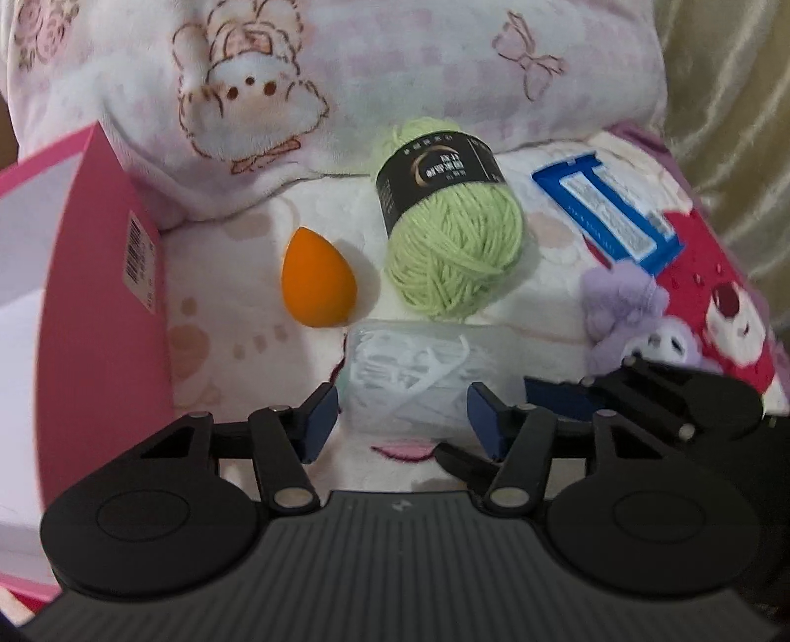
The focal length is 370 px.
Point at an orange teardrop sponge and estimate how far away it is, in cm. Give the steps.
Location: (319, 284)
Edges: (313, 327), (325, 239)
Size in pixels = √((325 − 313)² + (327 − 239)²) = 89 px
Physical size ≈ 4.4 cm
Distance from the camera = focal length × physical size ÷ size in pixels = 370 × 4.4 ÷ 89 = 18.3 cm
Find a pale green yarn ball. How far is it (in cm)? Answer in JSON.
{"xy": [456, 244], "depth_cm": 15.6}
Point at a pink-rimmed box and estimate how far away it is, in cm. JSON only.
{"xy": [108, 319], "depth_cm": 11.4}
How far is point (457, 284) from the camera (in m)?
0.17
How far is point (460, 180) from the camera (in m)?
0.16
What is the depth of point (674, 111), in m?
0.47
